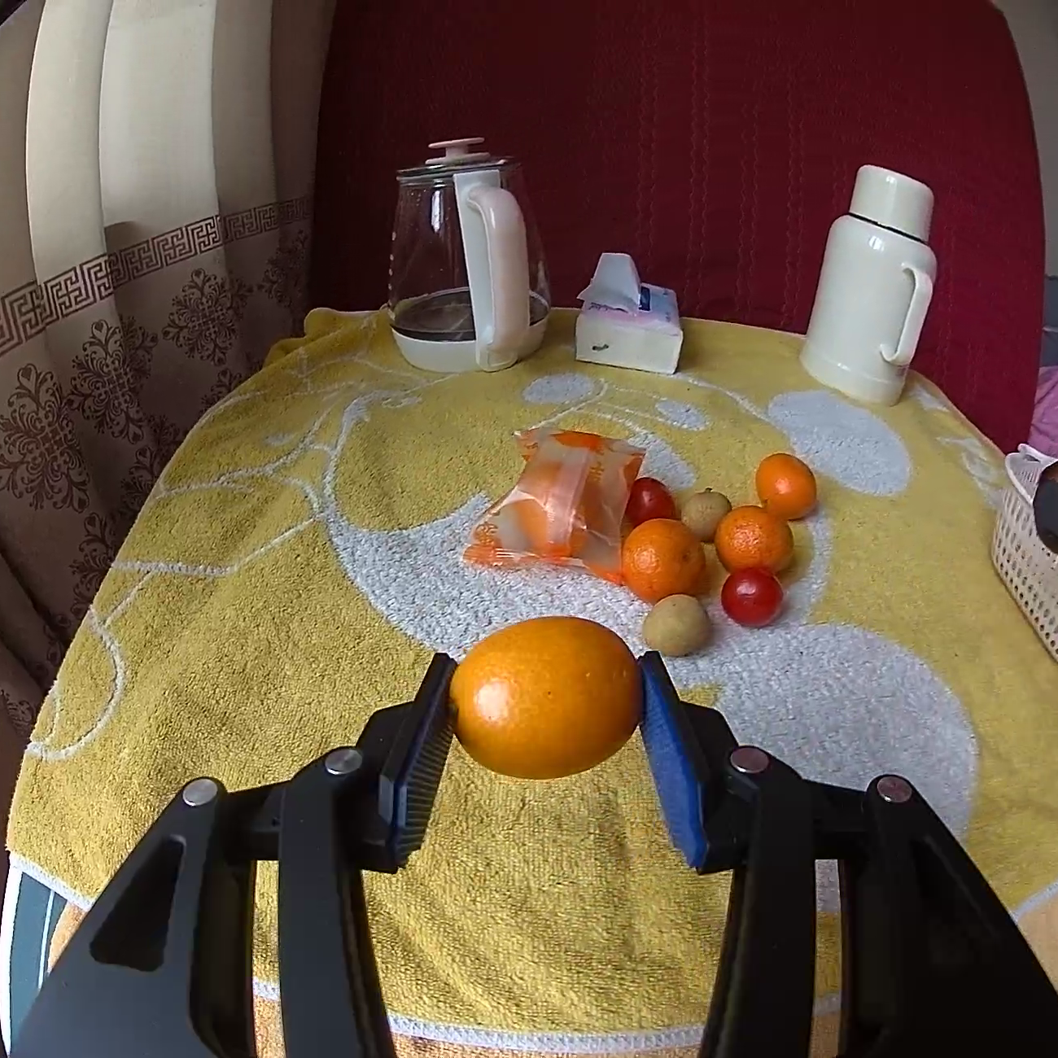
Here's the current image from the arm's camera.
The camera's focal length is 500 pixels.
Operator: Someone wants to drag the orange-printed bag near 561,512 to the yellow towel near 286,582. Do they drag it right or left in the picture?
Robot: Left
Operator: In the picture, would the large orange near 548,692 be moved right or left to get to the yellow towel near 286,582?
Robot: Left
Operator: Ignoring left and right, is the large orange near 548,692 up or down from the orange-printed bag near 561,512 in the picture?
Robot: Down
